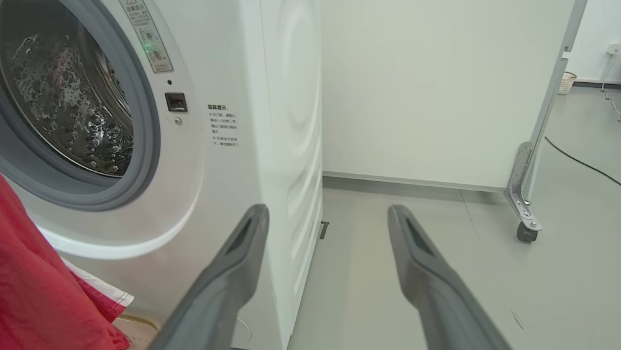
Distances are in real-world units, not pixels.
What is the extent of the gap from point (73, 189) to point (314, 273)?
0.513m

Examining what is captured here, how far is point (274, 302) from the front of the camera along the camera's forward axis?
1.483 ft

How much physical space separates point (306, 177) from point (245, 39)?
0.357 m

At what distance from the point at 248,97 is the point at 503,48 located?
73.3cm

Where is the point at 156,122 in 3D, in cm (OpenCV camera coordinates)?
(-18.5, -6.1, 37.2)

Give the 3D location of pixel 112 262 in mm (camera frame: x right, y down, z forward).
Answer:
(-316, 138, 468)

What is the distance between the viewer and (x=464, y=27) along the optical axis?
0.770m

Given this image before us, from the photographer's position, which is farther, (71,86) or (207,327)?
(71,86)

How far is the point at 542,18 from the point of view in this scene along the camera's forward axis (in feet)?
2.391

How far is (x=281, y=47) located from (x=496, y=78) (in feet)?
2.134

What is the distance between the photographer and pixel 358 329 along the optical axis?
592 millimetres

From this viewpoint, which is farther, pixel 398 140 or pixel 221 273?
pixel 398 140

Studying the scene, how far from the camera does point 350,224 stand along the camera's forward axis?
932 mm

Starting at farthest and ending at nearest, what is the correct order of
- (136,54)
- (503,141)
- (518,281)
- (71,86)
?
(503,141)
(518,281)
(71,86)
(136,54)

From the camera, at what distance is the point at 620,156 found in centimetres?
141.1

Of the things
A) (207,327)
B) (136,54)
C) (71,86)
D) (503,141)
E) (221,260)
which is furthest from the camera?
(503,141)

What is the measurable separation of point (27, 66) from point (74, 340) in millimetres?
427

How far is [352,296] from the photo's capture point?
673 mm

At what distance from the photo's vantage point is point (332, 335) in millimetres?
580

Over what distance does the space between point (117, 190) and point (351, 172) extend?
2.300ft

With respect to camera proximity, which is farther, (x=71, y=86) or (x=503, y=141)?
(x=503, y=141)

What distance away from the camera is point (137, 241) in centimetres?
46.1

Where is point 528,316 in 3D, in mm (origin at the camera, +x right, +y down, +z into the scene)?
(454, 292, 594)
